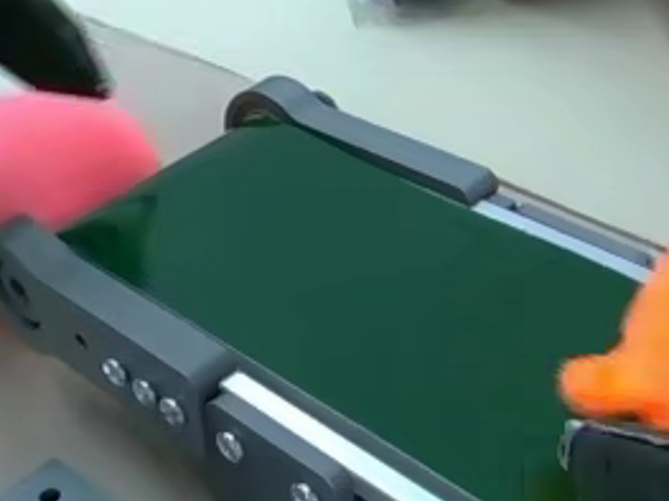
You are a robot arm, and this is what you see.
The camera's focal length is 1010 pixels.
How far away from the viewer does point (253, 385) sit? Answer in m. The camera is 0.228 metres from point (253, 385).
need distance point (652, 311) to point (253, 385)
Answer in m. Best guess: 0.086 metres.
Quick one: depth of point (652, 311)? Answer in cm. Depth: 21.9 centimetres.
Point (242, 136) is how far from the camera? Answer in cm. I'd estimate 32.2 centimetres.
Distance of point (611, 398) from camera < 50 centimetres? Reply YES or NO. YES.
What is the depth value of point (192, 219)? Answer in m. The depth is 0.286 metres.
